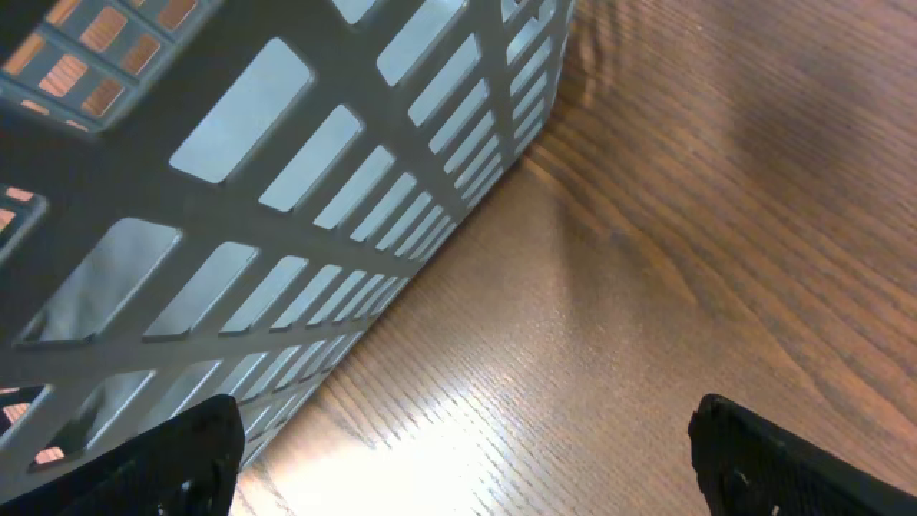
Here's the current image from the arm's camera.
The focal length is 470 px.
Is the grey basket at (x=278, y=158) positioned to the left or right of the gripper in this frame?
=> Left
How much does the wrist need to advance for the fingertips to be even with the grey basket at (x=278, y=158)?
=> 0.7 inches
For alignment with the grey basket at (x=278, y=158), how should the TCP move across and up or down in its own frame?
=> Left 1.3 inches and up 2.0 inches
